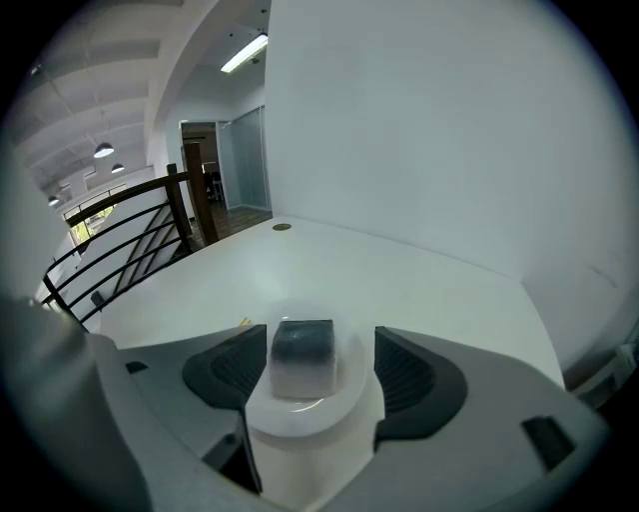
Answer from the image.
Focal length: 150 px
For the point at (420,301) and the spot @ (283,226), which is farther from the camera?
The spot @ (283,226) sits farther back.
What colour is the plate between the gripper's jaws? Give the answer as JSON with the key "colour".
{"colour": "white"}
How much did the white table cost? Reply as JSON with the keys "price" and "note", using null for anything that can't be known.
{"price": null, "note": "The photo can't show what the table cost."}
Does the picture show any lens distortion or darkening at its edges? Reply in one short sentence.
Yes, it has a strong fisheye look with curved distortion and black corners.
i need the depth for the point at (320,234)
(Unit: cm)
46.1 cm, roughly.
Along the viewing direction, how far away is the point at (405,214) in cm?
36.1 cm from the camera.
